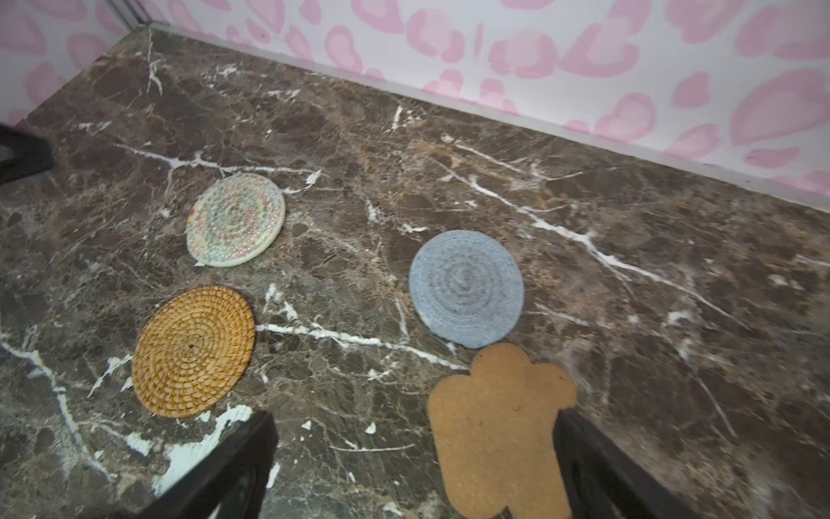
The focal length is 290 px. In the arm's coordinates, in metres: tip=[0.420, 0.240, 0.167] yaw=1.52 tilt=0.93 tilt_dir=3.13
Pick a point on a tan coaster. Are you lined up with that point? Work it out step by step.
Tan coaster: pixel (498, 431)
Spot straight below the gripper: (419, 418)
Gap right in the picture: about 0.062 m
Gap up in the picture: about -0.009 m
Picture right, in the arm's axes = (cos(yaw), sin(yaw)) = (cos(1.52), sin(1.52)) = (0.051, 0.999)
Picture up, in the arm's axes = (-sin(yaw), cos(yaw)) = (-0.999, 0.051)
Move = gap right * picture right + gap up * picture up = 0.062 * (0.051, 0.999) + (-0.009) * (-0.999, 0.051) = (0.012, 0.061) m
Target = tip + move = (0.420, 0.240) + (0.012, 0.061) = (0.432, 0.301) m
Length of the move = sqrt(0.012^2 + 0.061^2) = 0.062 m
Lined up (within 0.02 m)? 0.062 >= 0.02, so no
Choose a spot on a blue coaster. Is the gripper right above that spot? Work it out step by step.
Blue coaster: pixel (466, 289)
Spot straight below the gripper: (419, 418)
Gap right in the picture: about 0.045 m
Gap up in the picture: about 0.099 m
Picture right, in the arm's axes = (cos(yaw), sin(yaw)) = (cos(1.52), sin(1.52)) = (0.051, 0.999)
Picture up, in the arm's axes = (-sin(yaw), cos(yaw)) = (-0.999, 0.051)
Move = gap right * picture right + gap up * picture up = 0.045 * (0.051, 0.999) + 0.099 * (-0.999, 0.051) = (-0.097, 0.050) m
Target = tip + move = (0.420, 0.240) + (-0.097, 0.050) = (0.323, 0.290) m
Length of the move = sqrt((-0.097)^2 + 0.050^2) = 0.109 m
Lined up (within 0.02 m)? 0.109 >= 0.02, so no
